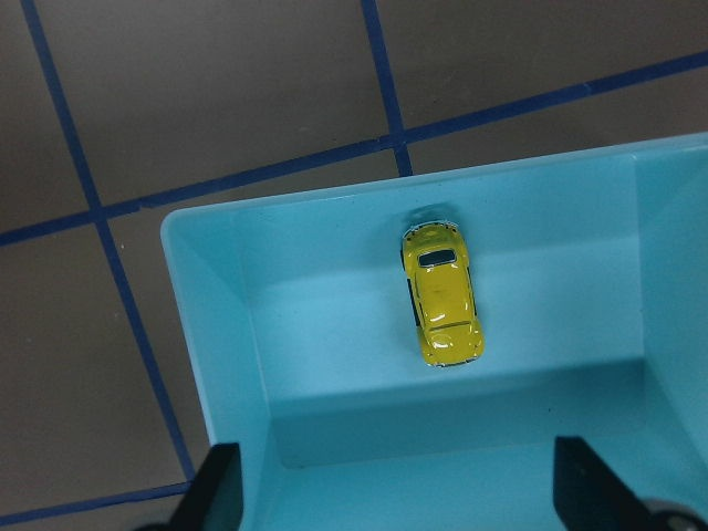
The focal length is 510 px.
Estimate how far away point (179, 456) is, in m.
0.439
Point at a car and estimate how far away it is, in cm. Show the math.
Position in the image: (434, 249)
Edges: (427, 222), (457, 364)
Span in pixels = sqrt((457 - 427)^2 + (364 - 222)^2) = 145 px
Actual span: about 10.7 cm
Distance = focal length * actual span / span in pixels = 510 * 10.7 / 145 = 37.6 cm
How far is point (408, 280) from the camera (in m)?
0.376
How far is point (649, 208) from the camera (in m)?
0.360
